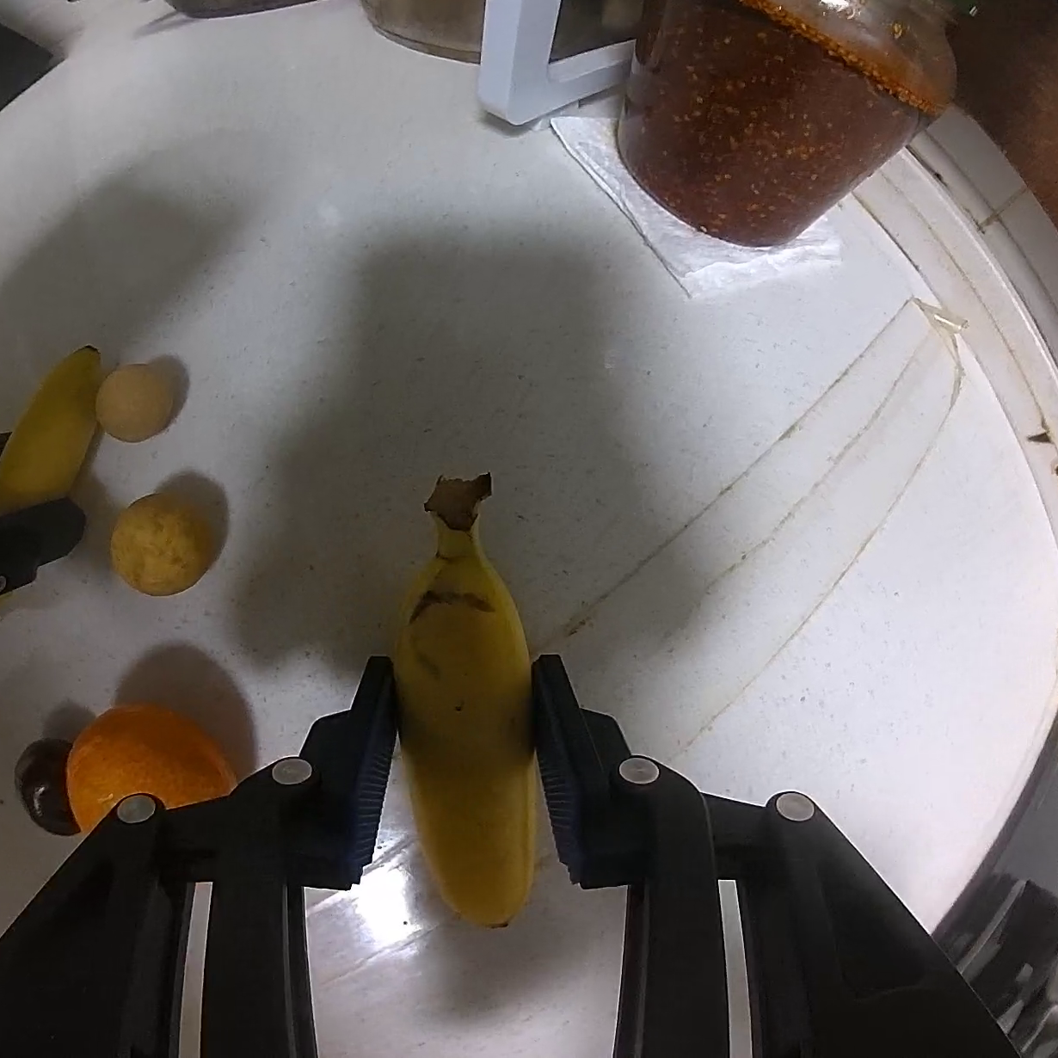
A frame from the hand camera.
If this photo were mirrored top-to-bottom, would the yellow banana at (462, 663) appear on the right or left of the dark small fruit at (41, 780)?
right
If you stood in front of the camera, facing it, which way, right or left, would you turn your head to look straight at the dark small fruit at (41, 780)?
right
